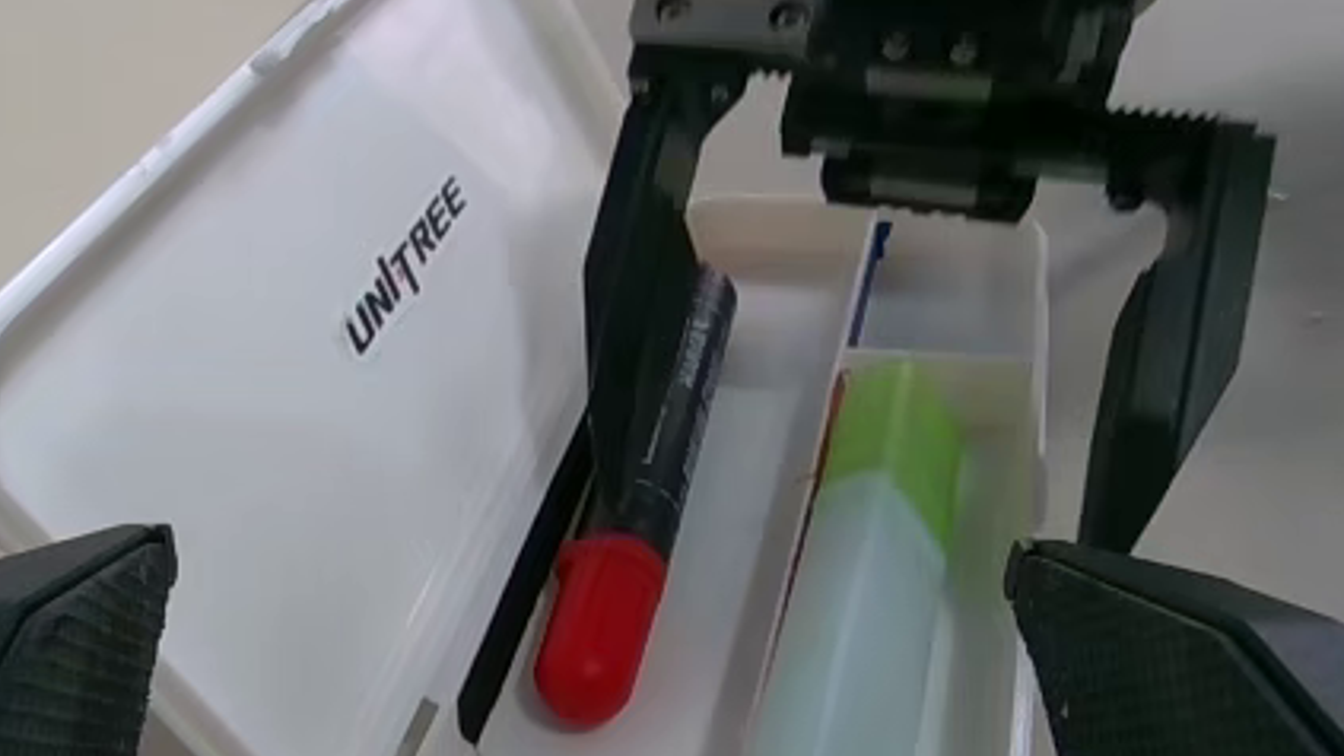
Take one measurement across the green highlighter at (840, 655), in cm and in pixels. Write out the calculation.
Real size ≈ 2.4 cm
Edges: (778, 643), (931, 673)
Size in the image = √((931 − 778)² + (673 − 643)²) = 156 px
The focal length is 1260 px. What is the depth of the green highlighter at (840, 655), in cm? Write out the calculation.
Distance = focal length × real size ÷ size in the image = 1260 × 2.4 ÷ 156 = 19.4 cm
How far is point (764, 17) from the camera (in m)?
0.206
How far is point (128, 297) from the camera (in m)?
0.175
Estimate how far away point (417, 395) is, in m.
0.223
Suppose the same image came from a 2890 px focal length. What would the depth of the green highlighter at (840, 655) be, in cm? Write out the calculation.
Distance = focal length × real size ÷ size in the image = 2890 × 2.4 ÷ 156 = 44.5 cm
